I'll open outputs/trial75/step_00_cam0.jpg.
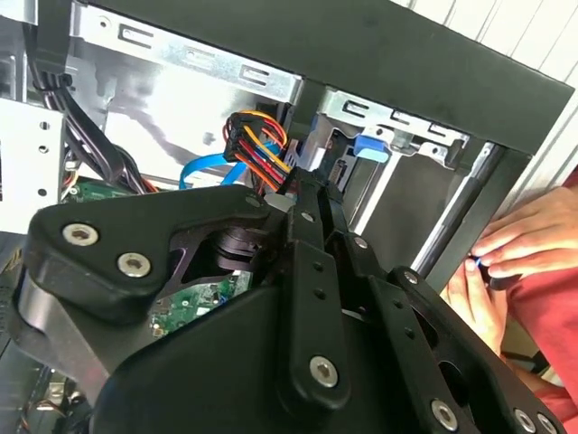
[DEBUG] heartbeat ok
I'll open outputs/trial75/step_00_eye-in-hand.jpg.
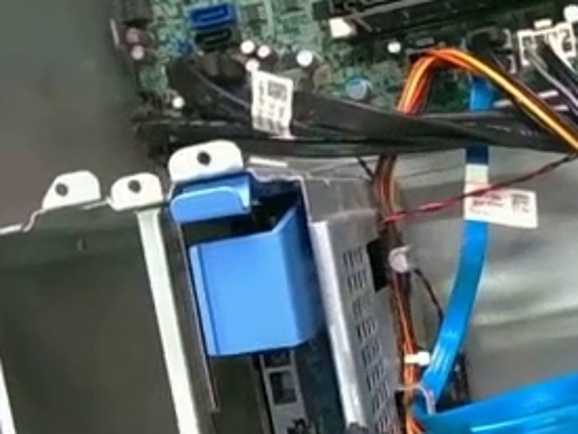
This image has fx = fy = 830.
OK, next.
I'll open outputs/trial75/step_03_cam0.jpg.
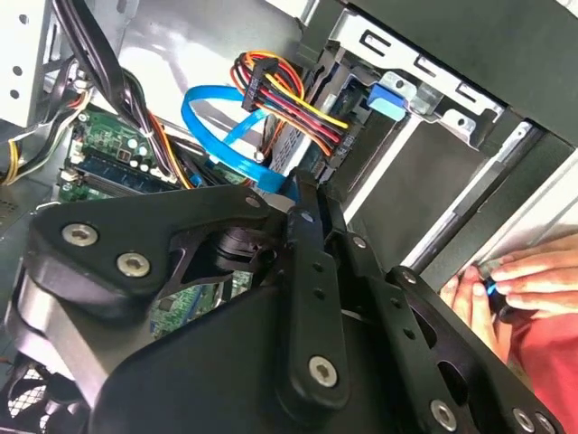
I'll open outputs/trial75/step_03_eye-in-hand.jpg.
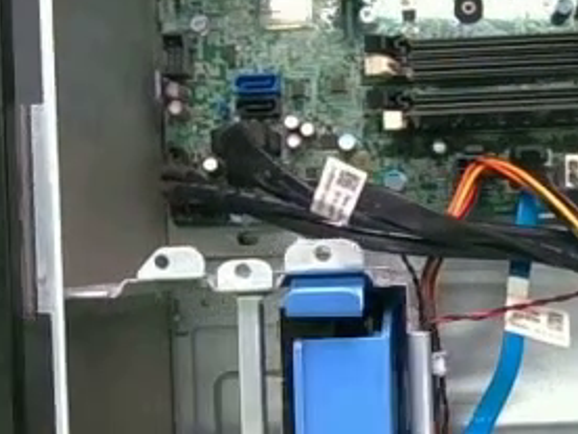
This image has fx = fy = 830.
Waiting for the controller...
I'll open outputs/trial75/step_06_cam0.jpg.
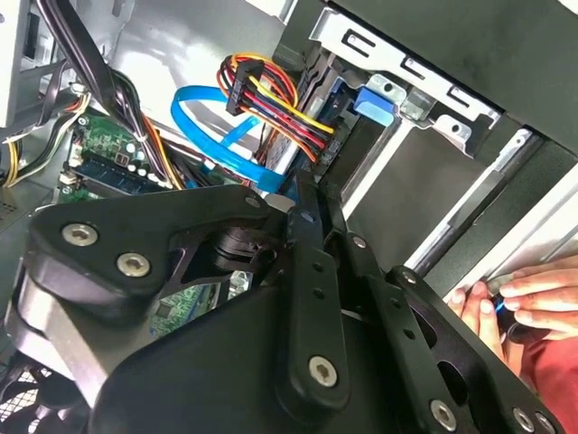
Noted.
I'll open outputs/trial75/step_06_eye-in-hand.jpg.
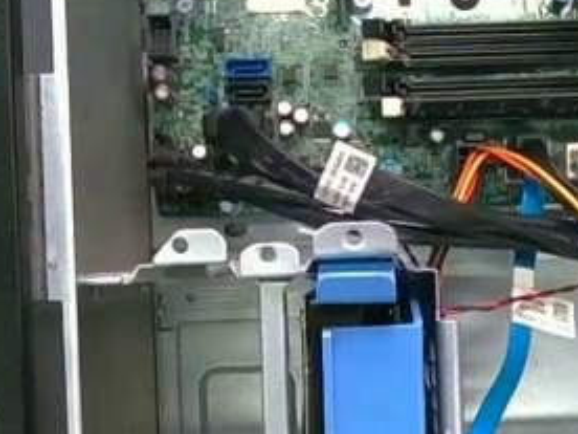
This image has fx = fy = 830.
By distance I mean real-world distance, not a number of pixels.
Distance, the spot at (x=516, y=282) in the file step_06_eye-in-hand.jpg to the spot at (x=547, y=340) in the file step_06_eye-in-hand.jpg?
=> Just about 7.3 cm.
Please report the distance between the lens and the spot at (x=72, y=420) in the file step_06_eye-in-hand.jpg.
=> Close to 16.7 cm.
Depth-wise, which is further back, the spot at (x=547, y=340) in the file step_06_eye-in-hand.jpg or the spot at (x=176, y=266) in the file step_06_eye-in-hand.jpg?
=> The spot at (x=547, y=340) in the file step_06_eye-in-hand.jpg lies farther out.
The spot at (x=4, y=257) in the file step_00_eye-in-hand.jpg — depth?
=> Around 23.4 cm.
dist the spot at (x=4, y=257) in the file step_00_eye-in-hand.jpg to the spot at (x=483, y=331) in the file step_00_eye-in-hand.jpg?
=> Roughly 18.7 cm in a straight line.
